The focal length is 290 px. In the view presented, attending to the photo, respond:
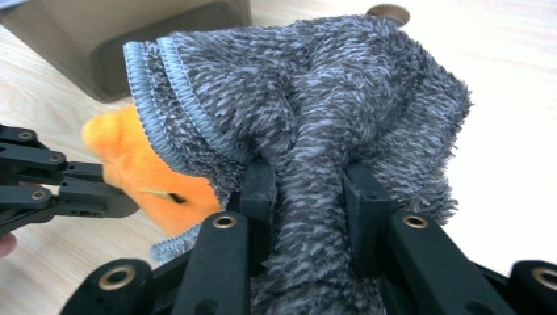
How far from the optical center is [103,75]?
0.286 meters

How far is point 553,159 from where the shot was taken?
0.219m

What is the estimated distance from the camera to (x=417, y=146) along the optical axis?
105 millimetres

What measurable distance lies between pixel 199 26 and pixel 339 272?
0.281 metres

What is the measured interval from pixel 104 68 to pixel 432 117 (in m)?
0.296

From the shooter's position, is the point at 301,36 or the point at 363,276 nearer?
the point at 363,276

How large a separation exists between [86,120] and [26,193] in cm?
18.8

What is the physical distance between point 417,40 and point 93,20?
314 millimetres

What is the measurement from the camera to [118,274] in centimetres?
5.6

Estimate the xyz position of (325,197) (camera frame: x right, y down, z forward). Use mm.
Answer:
(13, 11, 81)

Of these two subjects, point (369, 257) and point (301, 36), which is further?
point (301, 36)

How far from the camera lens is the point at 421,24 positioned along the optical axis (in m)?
0.319

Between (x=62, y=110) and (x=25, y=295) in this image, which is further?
(x=62, y=110)

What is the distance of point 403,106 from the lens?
114mm

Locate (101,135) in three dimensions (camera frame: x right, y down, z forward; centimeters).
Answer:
(-7.4, -0.9, 12.0)

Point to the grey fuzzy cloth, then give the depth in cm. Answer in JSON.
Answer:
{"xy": [315, 99], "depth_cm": 9.3}

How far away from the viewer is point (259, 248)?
74mm

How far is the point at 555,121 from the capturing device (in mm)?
236
